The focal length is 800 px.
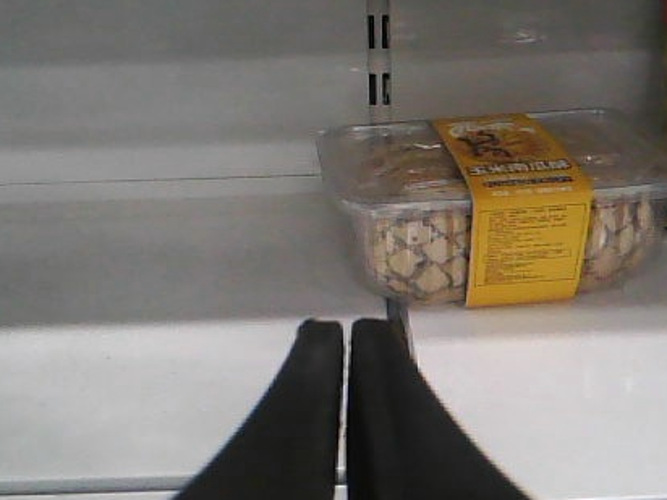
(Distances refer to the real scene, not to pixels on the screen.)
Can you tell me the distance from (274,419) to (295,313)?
0.453 meters

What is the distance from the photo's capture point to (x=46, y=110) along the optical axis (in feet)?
2.267

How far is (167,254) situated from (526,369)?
0.294 meters

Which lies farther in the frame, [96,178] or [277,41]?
[96,178]

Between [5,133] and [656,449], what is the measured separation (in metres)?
0.571

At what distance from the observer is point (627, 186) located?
47.9 cm

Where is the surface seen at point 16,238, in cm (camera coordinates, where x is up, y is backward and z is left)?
(1.0, -66.8, 26.0)

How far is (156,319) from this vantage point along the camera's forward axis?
0.544 m

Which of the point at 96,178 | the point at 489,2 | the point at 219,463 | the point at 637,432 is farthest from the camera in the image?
the point at 96,178

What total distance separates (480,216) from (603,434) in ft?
0.447

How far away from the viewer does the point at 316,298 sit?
55.6 centimetres

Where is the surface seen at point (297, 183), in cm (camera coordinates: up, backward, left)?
(5.9, -71.0, 3.2)

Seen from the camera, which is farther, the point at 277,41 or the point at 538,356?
the point at 277,41

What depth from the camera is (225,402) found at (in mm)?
465

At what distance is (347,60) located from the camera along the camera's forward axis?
2.157ft

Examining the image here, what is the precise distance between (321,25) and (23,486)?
403mm

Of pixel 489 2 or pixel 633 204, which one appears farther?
pixel 489 2

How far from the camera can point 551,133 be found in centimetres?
55.4

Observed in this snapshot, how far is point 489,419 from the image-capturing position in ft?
1.432

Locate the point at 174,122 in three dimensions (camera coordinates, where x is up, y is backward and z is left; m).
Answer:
(0.111, -0.691, 0.138)

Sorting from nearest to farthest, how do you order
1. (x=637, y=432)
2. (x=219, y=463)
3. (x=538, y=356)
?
1. (x=219, y=463)
2. (x=637, y=432)
3. (x=538, y=356)

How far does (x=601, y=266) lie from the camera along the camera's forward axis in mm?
511

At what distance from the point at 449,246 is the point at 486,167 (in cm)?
5.6
